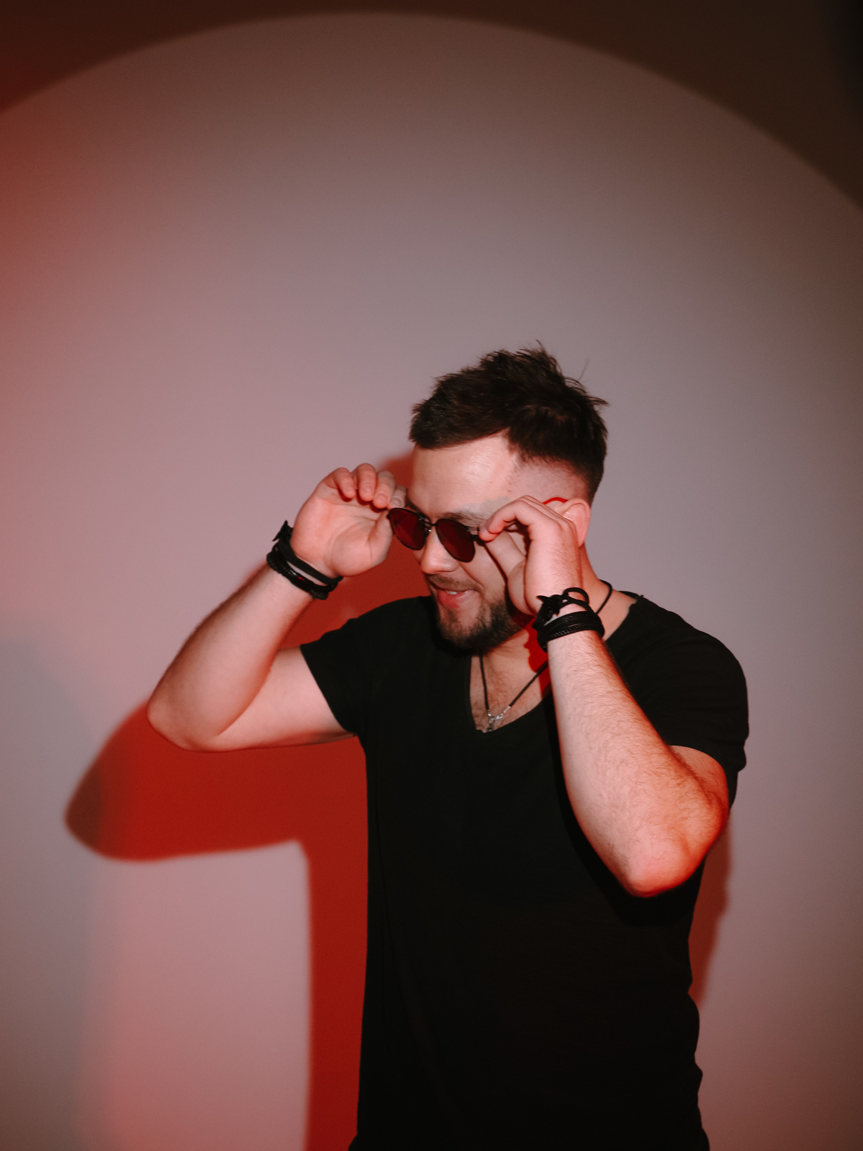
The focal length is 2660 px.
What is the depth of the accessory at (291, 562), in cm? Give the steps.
Opposite edges: (274, 537), (331, 592)
Real size ~ 7.5 cm
Size in the image = sqrt((331 - 274)**2 + (592 - 537)**2) = 79 px
Depth = focal length * real size / size in the image = 2660 * 7.5 / 79 = 252.5 cm
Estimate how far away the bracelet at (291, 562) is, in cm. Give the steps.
Opposite edges: (274, 537), (330, 592)
Real size ~ 7.5 cm
Size in the image = sqrt((330 - 274)**2 + (592 - 537)**2) = 78 px
Depth = focal length * real size / size in the image = 2660 * 7.5 / 78 = 255.8 cm
